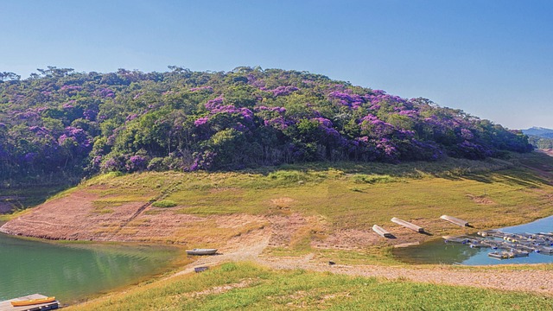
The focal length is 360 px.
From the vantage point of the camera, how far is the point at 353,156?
7594 centimetres

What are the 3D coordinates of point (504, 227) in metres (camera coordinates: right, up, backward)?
(28.07, -8.90, -44.50)

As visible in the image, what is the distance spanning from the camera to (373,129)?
258 ft

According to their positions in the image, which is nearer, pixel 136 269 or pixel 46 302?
pixel 46 302

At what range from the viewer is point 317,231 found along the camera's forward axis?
142 ft

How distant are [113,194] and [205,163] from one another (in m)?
16.3

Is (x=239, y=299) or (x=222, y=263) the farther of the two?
(x=222, y=263)

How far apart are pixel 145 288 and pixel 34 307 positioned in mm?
7329

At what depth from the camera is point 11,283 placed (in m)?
32.8

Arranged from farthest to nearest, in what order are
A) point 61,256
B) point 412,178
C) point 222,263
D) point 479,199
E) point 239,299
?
point 412,178, point 479,199, point 61,256, point 222,263, point 239,299

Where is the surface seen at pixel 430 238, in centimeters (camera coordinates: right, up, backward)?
(1741, -941, -4075)

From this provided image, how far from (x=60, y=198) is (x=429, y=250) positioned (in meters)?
59.2

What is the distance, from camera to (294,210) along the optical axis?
50.5 meters

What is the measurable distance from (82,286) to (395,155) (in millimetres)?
60075

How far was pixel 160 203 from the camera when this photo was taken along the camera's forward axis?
54.4m

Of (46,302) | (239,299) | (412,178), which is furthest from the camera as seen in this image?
(412,178)

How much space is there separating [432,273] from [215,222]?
29.3 m

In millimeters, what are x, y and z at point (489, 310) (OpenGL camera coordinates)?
(9893, -7204, -16766)

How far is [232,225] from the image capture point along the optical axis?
1853 inches

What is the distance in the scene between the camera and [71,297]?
28.9 metres

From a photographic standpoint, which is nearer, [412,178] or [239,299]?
[239,299]

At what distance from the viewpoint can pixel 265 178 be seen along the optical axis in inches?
2454

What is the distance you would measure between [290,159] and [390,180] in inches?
773
